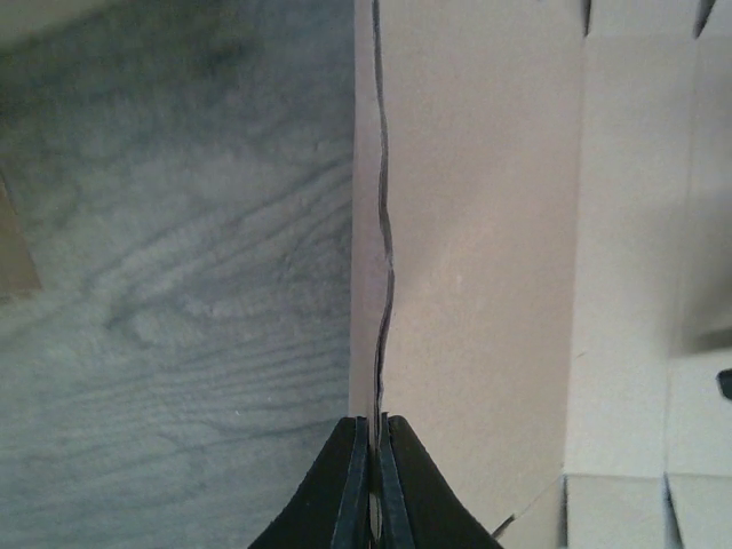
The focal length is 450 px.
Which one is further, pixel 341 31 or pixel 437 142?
pixel 341 31

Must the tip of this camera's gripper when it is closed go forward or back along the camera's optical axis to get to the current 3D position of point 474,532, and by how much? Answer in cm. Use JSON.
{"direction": "back", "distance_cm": 4.1}

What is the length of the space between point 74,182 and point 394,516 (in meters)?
0.321

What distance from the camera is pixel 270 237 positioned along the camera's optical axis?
28.3 centimetres

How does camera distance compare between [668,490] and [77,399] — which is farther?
[77,399]

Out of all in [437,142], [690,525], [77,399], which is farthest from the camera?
[77,399]

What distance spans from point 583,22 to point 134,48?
27.2 cm

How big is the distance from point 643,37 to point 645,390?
203 mm

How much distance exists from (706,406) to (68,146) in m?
0.431

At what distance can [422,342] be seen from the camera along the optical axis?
242 mm

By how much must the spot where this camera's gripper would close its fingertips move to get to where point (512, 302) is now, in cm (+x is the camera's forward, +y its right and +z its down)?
(16.1, 8.1, -2.1)

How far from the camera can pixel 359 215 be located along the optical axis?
26.7cm

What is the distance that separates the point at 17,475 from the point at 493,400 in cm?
34.2

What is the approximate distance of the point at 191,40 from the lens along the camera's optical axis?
27.6 cm

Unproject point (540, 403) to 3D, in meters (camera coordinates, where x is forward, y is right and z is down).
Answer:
(0.269, 0.102, 0.075)

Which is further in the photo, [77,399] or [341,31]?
[77,399]

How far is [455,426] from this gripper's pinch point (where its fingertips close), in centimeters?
16.7

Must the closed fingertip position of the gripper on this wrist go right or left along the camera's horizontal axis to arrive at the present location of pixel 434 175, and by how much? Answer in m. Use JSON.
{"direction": "right", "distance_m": 0.034}

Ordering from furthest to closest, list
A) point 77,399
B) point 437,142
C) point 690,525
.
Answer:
point 77,399
point 690,525
point 437,142

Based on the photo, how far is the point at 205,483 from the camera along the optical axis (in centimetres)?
30.7

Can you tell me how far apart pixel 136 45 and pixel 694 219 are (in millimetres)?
352

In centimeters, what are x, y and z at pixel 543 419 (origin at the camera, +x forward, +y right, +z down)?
(27.1, 10.5, 8.6)

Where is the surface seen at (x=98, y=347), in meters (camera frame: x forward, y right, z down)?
(0.305, -0.187, 0.047)

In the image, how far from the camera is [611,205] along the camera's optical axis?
258 mm

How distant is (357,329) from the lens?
0.904 ft

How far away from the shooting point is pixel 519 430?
0.266 m

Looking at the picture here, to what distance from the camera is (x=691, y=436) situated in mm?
265
